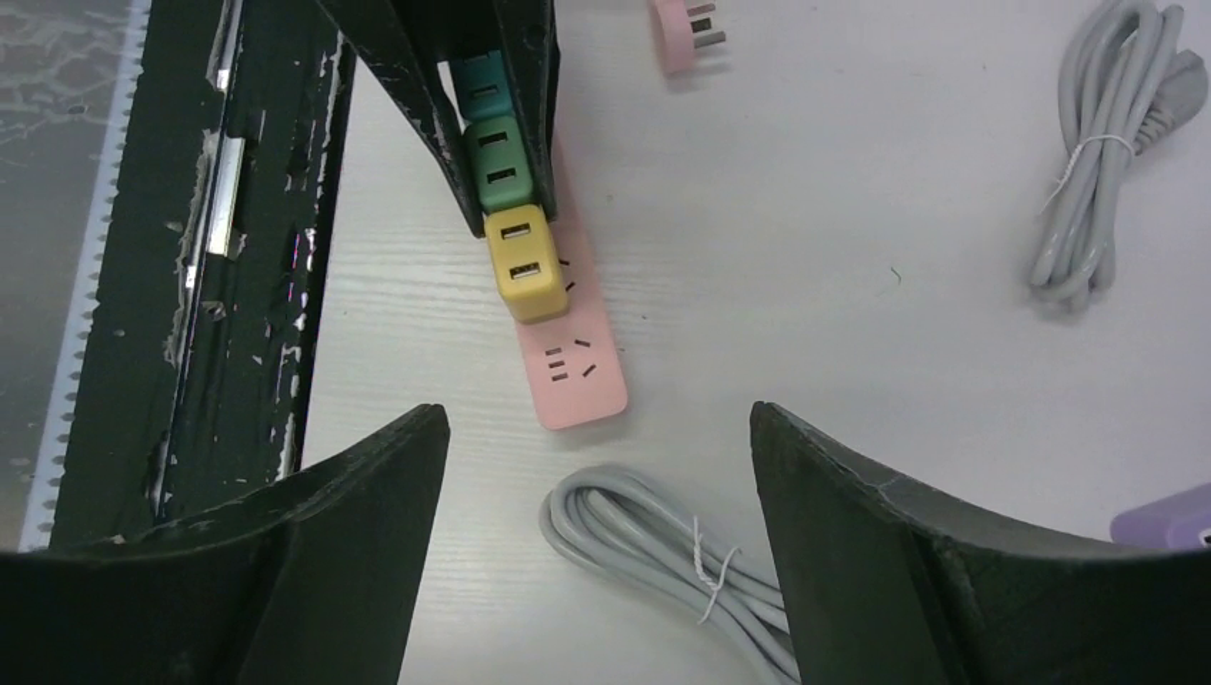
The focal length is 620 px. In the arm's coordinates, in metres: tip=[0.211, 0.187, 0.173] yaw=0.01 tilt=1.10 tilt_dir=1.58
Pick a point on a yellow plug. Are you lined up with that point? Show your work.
Yellow plug: at (527, 271)
Spot straight below the gripper: (594, 447)
Offset right in the image ≈ -0.028 m
Offset up in the image ≈ 0.068 m
Image right, in the arm's axes = (cos(yaw), sin(yaw)) = (cos(0.01), sin(0.01)) = (1.000, 0.010)
Image up, in the arm's axes = (-sin(yaw), cos(yaw)) = (-0.010, 1.000)
Move = offset right × image right + offset up × image up = -0.028 × (1.000, 0.010) + 0.068 × (-0.010, 1.000) = (-0.029, 0.068) m
New position = tip + move = (0.211, 0.187) + (-0.029, 0.068) = (0.182, 0.255) m
Length of the move = √((-0.029)² + 0.068²) = 0.074 m
Lined up (within 0.02 m)? 0.074 ≥ 0.02, so no
